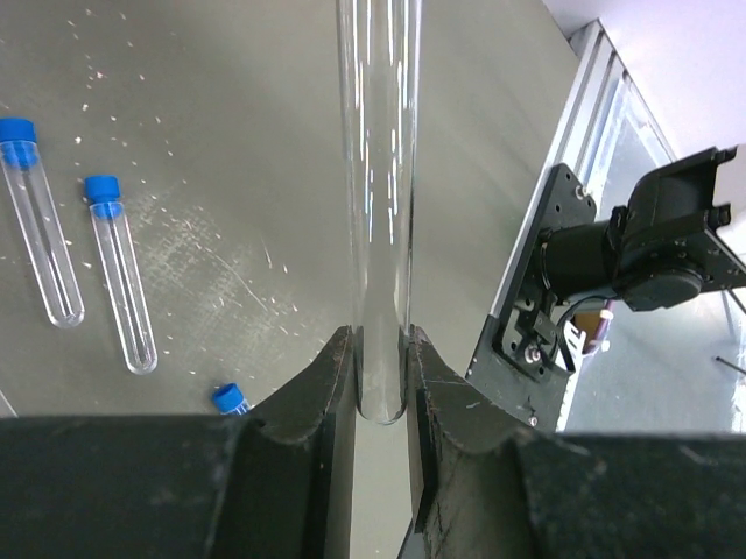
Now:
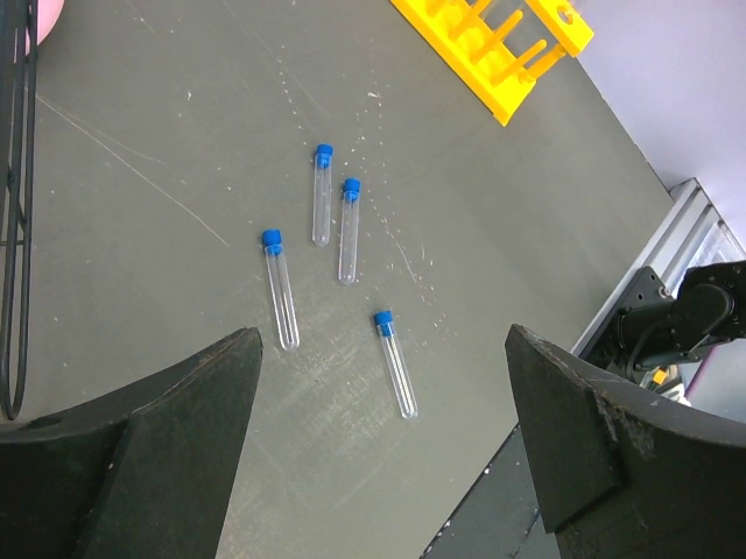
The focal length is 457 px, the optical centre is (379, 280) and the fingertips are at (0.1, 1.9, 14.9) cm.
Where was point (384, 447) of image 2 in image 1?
out of view
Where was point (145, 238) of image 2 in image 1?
out of view
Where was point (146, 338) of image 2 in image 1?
out of view
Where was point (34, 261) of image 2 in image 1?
out of view
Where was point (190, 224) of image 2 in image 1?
out of view
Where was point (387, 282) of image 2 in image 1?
[220, 331]
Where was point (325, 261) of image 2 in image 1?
[94, 347]
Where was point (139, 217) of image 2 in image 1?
out of view
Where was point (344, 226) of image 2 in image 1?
[109, 266]
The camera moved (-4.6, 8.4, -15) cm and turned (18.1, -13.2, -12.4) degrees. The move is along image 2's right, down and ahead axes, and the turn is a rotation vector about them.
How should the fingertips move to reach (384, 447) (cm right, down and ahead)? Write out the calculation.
Same point in image 1: out of view, so can't triangulate
Depth by eye ≈ 33.7 cm
Right of the camera = (x − centre x) × depth ÷ focal length = (384 − 379) × 33.7 ÷ 457 = 0.4 cm
Down from the camera = (y − centre y) × depth ÷ focal length = (447 − 280) × 33.7 ÷ 457 = 12.3 cm
Offset = (right, down, depth) − fingertips = (0.4, 12.3, 33.7) − (0.1, 1.9, 14.9) = (0.3, 10.4, 18.8) cm
Would closing now pinch that exact spot? no
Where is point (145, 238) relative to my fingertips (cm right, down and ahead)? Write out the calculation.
Same point in image 1: out of view, so can't triangulate
Depth by eye ≈ 29.9 cm
Right of the camera ≈ -15.5 cm
Down from the camera ≈ -2.8 cm
Offset = (right, down, depth) − fingertips = (-15.5, -2.8, 29.9) − (0.1, 1.9, 14.9) = (-15.6, -4.7, 15.0) cm
Would closing now pinch that exact spot? no
